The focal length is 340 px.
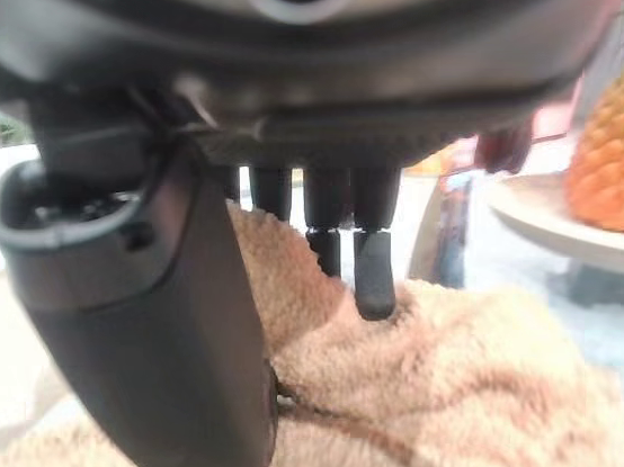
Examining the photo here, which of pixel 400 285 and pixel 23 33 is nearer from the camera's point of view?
pixel 23 33

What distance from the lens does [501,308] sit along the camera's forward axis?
0.112 m

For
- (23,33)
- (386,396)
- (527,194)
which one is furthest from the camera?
(527,194)

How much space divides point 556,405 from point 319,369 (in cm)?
6.6

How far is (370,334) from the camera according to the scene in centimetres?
9.5

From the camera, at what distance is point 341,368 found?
8.9 cm

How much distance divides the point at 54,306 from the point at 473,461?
9.5 centimetres

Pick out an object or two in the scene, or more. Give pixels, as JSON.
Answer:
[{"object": "pineapple", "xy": [613, 150]}, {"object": "white plate", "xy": [568, 227]}, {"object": "tan cloth", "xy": [466, 397]}]

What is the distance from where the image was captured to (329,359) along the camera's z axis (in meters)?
0.089

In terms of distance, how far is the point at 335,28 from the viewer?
0.043 meters

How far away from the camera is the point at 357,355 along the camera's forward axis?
0.298ft

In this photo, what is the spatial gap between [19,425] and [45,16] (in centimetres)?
16.3

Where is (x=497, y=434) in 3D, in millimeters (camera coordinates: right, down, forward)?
(47, 52, 88)

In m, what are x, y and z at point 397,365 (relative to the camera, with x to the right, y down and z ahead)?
(0.023, 0.036, 0.092)

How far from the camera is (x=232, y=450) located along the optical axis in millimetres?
63

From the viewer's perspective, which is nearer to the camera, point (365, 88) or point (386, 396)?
point (365, 88)

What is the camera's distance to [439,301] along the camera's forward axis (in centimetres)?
10.8

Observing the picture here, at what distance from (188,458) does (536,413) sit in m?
0.089
